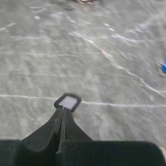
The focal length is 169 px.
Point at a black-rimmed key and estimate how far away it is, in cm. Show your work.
Position in the image: (68, 101)
Endpoints: (58, 98), (78, 104)
Span in the image = sqrt((78 - 58)**2 + (104 - 98)**2) = 21 px
Real span ~ 3.6 cm
Depth = focal length * real span / span in the image = 169 * 3.6 / 21 = 29.0 cm
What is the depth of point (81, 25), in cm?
27.6
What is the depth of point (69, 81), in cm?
27.9
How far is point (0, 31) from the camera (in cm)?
31.2
